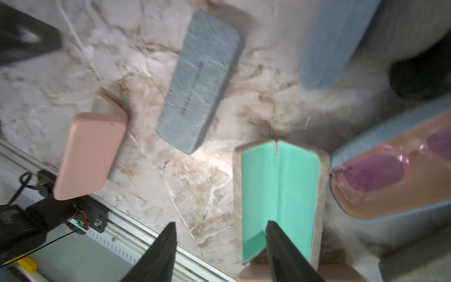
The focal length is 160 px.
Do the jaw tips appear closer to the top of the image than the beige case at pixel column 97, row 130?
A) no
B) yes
A
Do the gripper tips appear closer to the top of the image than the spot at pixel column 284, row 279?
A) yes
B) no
A
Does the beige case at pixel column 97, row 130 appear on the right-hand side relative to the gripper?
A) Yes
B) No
B
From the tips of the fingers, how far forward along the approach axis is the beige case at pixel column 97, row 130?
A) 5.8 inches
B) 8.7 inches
A
